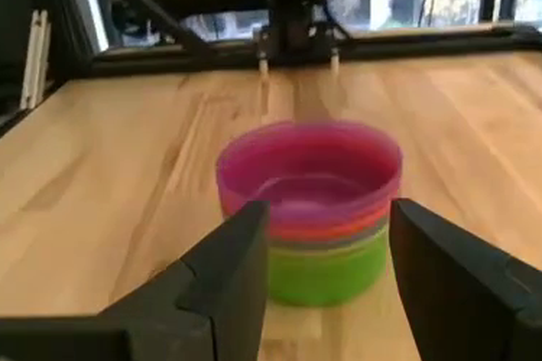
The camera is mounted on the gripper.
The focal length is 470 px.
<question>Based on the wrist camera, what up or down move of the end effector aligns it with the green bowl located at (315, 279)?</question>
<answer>122 mm down</answer>
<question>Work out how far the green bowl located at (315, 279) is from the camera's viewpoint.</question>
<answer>280 mm</answer>
